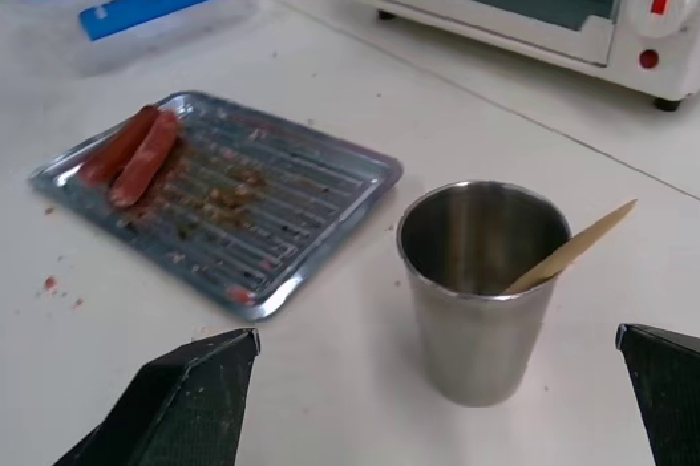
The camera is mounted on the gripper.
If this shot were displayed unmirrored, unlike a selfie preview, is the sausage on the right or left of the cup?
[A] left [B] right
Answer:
[A] left
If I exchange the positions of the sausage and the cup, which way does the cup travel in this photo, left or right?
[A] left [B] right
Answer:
[A] left
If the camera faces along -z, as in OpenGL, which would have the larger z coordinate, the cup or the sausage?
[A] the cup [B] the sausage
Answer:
[A] the cup
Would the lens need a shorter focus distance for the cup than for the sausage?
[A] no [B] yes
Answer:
[B] yes
